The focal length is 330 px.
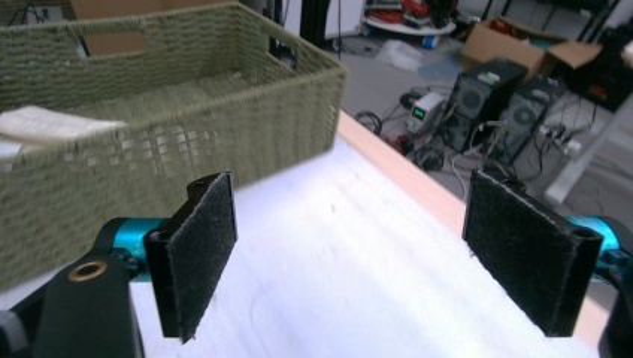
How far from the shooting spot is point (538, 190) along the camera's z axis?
1.436 metres

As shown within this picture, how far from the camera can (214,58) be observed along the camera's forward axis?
0.531 metres

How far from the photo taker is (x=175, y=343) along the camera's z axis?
24.9 centimetres

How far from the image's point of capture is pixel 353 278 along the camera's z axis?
30.6 cm

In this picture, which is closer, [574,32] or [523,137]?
[523,137]

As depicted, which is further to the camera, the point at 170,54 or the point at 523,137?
the point at 523,137

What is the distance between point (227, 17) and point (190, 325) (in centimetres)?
52.7

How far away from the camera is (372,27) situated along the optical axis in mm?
2611

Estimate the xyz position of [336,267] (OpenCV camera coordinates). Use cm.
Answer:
(2.0, 8.6, 31.2)

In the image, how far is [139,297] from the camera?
271mm

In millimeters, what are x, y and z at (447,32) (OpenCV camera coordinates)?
(1051, -1177, 2591)

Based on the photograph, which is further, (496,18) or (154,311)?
(496,18)

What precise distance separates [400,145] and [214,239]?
1.552 meters

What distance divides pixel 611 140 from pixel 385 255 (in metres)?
2.185

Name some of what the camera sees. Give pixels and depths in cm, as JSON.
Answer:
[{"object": "basket", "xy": [223, 127], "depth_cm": 30.5}, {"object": "sheet", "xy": [52, 124], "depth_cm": 37.1}]

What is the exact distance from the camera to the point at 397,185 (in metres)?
0.408

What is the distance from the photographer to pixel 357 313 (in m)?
0.281

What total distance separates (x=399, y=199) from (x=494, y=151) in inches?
54.62
